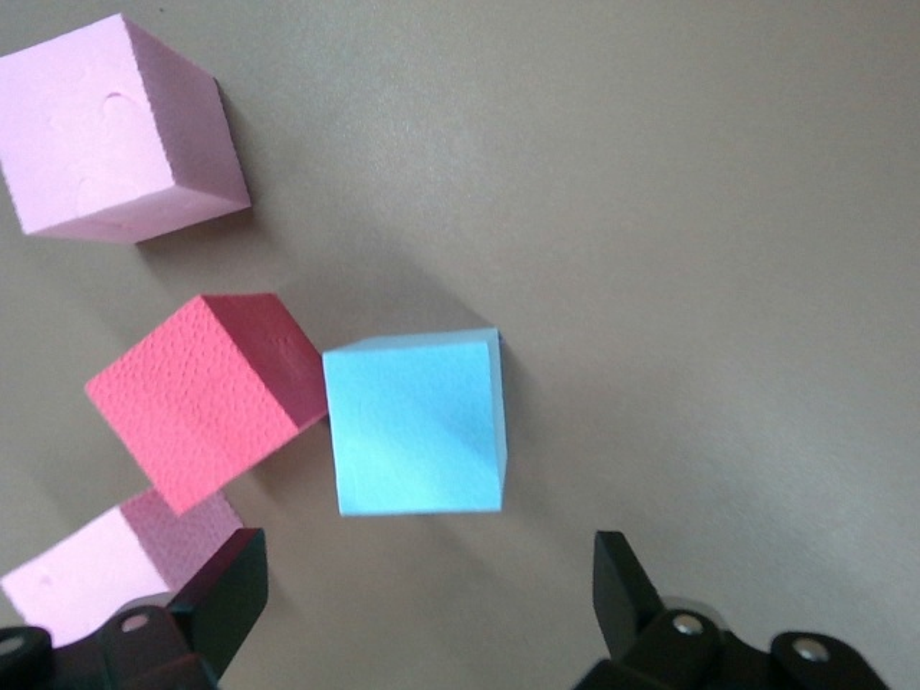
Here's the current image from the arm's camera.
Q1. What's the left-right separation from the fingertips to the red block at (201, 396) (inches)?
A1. It's 3.3 in left.

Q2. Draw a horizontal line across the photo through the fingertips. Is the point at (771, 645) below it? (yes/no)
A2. Yes.

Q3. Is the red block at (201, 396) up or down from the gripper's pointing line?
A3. The gripper should go up.

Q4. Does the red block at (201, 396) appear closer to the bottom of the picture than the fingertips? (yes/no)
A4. No.

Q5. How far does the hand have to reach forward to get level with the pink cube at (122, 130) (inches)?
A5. About 1.6 in along the axis.

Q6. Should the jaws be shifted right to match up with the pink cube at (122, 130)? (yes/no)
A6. no

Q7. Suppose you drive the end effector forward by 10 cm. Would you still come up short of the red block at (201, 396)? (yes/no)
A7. no

